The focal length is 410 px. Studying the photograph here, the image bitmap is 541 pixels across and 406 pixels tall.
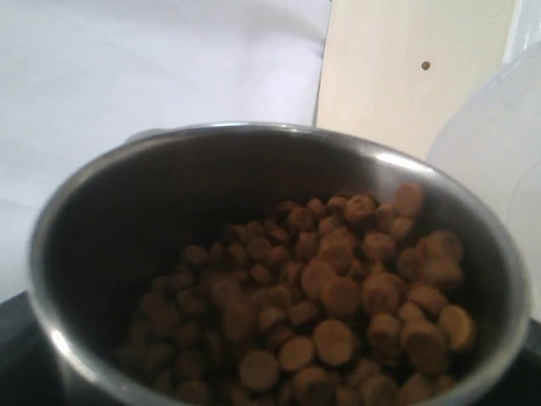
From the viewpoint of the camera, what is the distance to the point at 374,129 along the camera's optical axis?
44.7cm

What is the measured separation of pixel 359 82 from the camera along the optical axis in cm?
49.9

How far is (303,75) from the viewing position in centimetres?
57.6

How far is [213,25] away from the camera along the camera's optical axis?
0.523 meters

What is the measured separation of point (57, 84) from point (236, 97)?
19.7 cm

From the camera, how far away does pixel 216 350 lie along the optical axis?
65 millimetres

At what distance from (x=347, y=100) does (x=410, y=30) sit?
105 millimetres

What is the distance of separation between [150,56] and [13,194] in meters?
0.205

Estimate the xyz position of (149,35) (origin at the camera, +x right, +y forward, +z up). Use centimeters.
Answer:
(-13.7, 47.9, 16.9)

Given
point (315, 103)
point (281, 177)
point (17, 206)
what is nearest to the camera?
point (281, 177)

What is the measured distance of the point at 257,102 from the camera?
531 millimetres

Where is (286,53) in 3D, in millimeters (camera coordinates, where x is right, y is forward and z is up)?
(23, 570, 178)

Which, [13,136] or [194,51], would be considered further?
[194,51]

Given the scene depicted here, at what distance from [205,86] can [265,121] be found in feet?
0.301

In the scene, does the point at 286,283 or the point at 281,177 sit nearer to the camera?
the point at 286,283

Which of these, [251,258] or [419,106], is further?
[419,106]

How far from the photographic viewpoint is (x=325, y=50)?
23.66 inches

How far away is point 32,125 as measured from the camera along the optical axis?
40.4 centimetres

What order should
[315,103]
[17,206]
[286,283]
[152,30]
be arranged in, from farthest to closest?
[315,103]
[152,30]
[17,206]
[286,283]

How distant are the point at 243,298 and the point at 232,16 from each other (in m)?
0.514

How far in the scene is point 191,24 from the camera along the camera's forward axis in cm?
50.7

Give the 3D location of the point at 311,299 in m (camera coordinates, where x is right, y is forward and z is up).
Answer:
(0.009, 0.086, -0.024)
